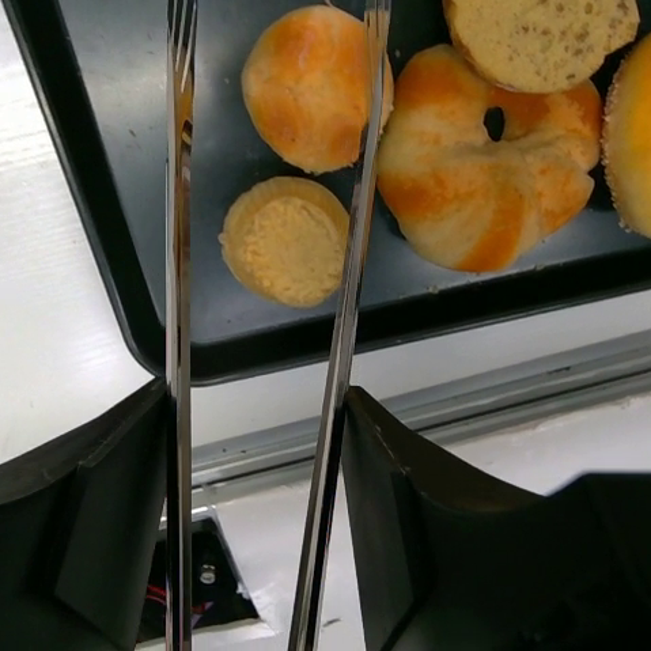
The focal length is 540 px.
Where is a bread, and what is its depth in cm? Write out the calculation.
Pixel: (529, 46)
Endpoints: (455, 46), (620, 46)
Size in the image = 620 − 455 = 165 px
True size ≈ 7.2 cm
Distance from the camera = focal length × true size / size in the image = 540 × 7.2 / 165 = 23.6 cm
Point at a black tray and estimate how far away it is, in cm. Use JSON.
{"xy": [94, 53], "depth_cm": 24.5}
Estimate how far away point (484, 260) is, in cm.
25.4
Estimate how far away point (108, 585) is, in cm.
9.4
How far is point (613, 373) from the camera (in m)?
0.344
